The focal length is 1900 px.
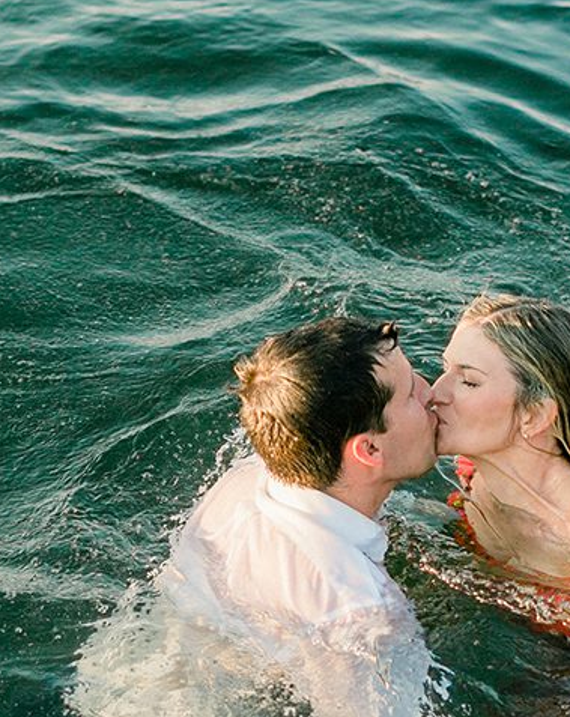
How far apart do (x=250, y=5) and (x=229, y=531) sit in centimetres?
549

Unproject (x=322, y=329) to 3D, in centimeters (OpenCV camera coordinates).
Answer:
(12, -9, 583)

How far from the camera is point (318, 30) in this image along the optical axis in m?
10.4

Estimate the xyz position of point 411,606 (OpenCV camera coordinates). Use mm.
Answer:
(392, 767, 5921)

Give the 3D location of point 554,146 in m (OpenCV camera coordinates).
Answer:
(1.34, -1.05, 9.36)

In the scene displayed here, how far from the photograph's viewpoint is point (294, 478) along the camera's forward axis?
568cm

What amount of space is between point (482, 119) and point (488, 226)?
105 cm

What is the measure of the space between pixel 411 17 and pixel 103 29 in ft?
5.70

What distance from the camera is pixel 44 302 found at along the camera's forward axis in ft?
26.8

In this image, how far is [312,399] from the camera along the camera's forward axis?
18.4ft

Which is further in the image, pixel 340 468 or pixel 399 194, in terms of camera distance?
pixel 399 194

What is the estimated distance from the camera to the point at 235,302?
8.13 m

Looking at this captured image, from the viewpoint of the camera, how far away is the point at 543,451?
6.44m

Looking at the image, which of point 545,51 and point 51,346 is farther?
point 545,51

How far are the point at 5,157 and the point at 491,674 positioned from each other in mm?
4096

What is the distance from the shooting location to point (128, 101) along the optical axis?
9.73 metres

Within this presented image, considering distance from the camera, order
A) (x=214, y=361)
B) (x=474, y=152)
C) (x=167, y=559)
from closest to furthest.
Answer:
(x=167, y=559), (x=214, y=361), (x=474, y=152)

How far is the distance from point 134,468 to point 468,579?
1376 mm

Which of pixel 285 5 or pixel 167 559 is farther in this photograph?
pixel 285 5

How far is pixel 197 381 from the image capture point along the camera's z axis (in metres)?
7.65

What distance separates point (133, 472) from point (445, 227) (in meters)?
2.22

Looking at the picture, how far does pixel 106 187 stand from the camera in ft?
29.4

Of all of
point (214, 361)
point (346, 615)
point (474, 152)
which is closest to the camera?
point (346, 615)
